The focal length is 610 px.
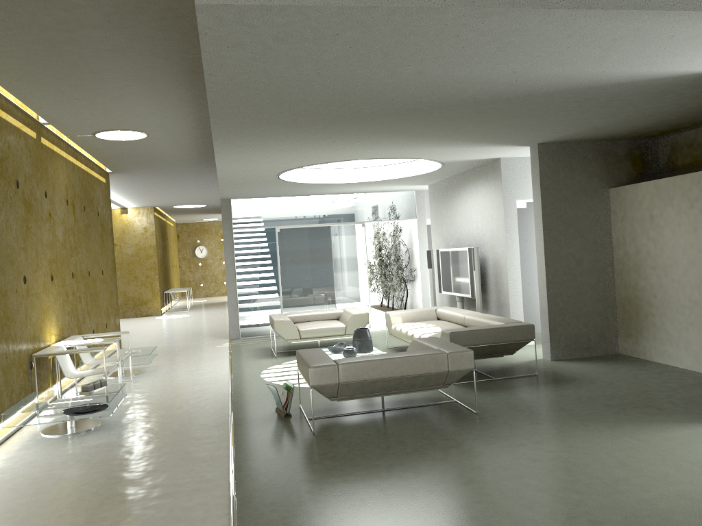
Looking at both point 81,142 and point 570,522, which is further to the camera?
point 81,142

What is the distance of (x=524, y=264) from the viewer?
8789 mm

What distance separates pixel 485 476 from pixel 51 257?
19.1 ft

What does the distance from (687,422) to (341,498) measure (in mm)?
2903

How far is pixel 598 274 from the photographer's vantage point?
25.2 feet

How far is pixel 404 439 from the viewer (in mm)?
4818

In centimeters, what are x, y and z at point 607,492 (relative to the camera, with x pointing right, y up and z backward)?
(150, -135, -356)

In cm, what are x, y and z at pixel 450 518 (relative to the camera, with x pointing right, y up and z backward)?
(55, -141, -336)

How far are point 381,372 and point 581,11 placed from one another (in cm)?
316

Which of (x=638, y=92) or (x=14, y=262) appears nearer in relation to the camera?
(x=638, y=92)

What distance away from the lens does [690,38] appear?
3804mm

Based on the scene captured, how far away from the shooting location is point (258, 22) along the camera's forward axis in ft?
10.1

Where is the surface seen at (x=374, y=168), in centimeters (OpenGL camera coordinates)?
(40, 159, -1023)

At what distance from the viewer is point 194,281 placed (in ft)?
86.0

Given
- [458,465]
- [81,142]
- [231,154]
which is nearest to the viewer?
[458,465]

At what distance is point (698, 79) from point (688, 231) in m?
2.09

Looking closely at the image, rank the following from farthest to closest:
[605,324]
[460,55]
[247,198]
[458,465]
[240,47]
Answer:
[247,198], [605,324], [458,465], [460,55], [240,47]

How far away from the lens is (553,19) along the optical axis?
130 inches

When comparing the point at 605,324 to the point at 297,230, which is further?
the point at 297,230

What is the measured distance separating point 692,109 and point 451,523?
16.2 feet

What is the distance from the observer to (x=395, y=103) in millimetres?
4959

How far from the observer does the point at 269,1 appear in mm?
2872

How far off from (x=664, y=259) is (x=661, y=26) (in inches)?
155
